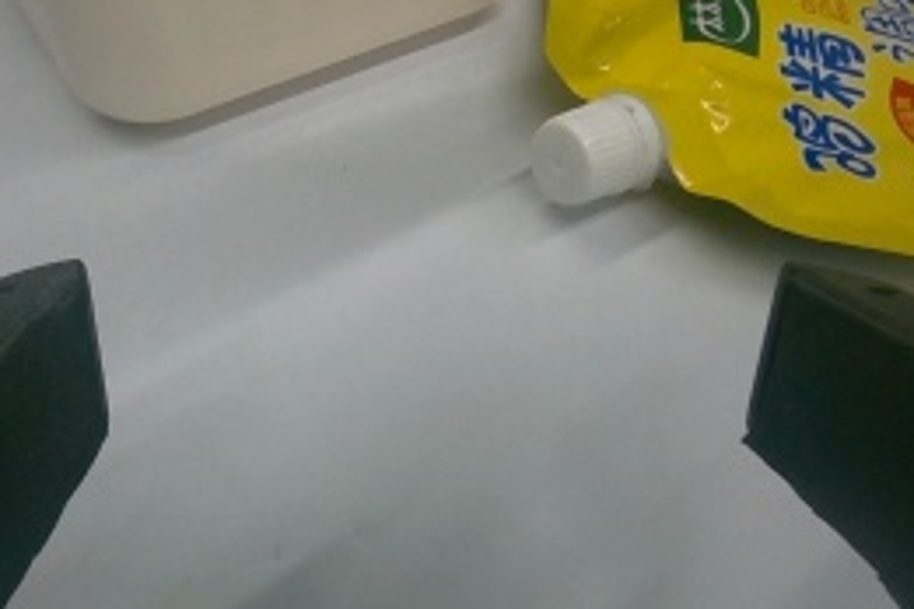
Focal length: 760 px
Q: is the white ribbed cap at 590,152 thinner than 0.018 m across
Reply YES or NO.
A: NO
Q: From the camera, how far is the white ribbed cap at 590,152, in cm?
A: 15.8
